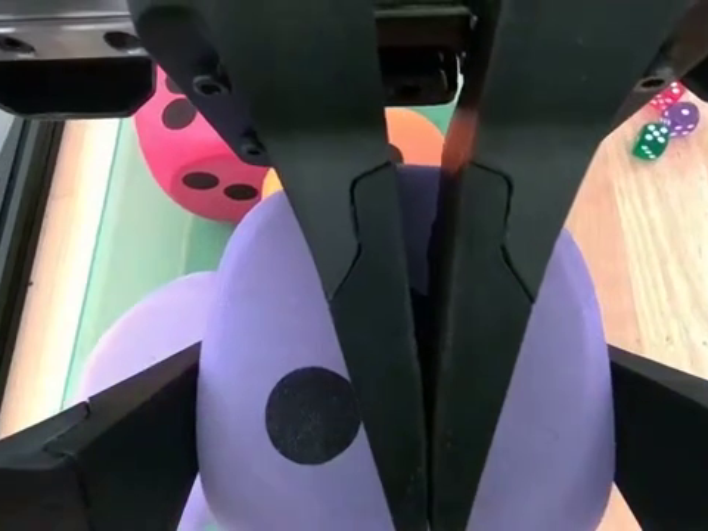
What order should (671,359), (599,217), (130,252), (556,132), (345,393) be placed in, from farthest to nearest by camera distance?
(130,252) → (599,217) → (671,359) → (345,393) → (556,132)

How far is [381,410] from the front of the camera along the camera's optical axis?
7.0cm

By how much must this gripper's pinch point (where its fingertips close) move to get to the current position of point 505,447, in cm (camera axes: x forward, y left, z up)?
(-3.0, -1.6, -1.0)

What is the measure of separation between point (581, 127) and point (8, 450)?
3.22 inches

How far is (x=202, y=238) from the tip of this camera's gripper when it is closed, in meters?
0.201

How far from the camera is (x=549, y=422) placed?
80 mm

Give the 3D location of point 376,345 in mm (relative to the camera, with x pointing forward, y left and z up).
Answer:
(67, -3, -11)

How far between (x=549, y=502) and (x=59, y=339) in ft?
0.932

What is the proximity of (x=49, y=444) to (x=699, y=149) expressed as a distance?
1.013ft

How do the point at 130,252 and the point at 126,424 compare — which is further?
the point at 130,252

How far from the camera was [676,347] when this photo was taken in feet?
0.742

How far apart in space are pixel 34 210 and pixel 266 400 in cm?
29.6

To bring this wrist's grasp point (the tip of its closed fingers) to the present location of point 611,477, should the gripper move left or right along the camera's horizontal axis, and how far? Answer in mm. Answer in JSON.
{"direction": "right", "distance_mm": 35}

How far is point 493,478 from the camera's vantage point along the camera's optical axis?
7.9 centimetres

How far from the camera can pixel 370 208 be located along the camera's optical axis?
6.2 centimetres

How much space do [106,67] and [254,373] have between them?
0.265 feet

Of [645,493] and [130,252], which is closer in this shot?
[645,493]

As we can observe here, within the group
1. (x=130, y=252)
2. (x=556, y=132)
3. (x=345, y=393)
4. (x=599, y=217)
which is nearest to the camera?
(x=556, y=132)

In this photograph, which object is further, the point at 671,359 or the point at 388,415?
the point at 671,359

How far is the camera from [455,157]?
6.5 cm

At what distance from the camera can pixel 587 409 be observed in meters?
0.080

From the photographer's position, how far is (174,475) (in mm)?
83

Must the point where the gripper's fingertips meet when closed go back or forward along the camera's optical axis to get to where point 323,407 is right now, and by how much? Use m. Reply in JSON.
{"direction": "back", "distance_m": 0.029}

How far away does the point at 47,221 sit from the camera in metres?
0.303

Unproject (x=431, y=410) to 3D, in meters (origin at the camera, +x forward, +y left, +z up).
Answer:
(0.071, -0.011, -0.022)

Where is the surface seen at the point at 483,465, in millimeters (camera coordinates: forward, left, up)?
(72, -20, -30)

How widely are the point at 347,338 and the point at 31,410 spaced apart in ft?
0.907
